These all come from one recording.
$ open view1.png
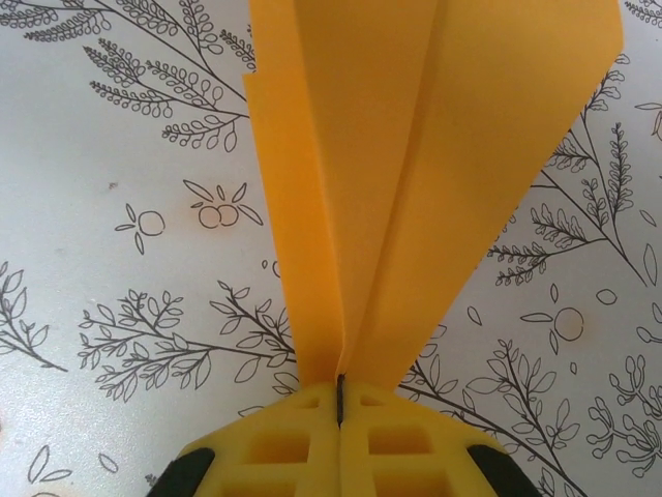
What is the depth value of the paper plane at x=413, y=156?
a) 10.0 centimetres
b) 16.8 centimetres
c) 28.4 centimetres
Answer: a)
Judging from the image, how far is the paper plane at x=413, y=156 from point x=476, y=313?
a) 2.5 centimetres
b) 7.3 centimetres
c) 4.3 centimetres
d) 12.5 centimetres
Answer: c)
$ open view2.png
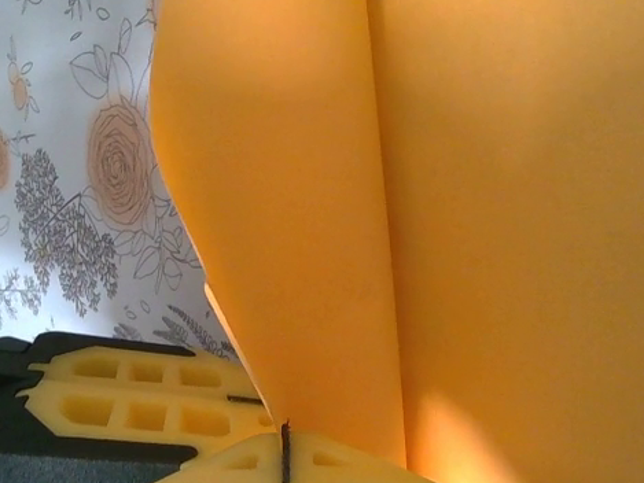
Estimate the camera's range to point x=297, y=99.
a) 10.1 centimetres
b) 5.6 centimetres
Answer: a)
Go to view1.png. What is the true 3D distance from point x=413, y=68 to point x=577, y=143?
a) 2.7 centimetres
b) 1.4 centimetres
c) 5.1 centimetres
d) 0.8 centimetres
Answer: c)
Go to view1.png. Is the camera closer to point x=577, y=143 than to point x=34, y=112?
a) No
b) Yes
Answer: a)
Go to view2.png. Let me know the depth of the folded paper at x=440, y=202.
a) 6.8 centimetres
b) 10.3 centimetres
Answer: b)
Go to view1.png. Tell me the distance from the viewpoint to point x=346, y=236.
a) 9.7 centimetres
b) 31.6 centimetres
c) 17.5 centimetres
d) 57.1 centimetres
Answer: a)
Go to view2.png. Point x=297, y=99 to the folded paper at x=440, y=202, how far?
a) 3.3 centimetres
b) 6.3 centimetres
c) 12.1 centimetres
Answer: a)
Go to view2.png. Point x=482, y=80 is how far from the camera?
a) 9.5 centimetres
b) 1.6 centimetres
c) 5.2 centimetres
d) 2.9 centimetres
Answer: a)
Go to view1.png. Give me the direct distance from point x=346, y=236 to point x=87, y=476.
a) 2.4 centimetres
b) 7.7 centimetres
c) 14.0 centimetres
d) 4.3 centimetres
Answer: b)
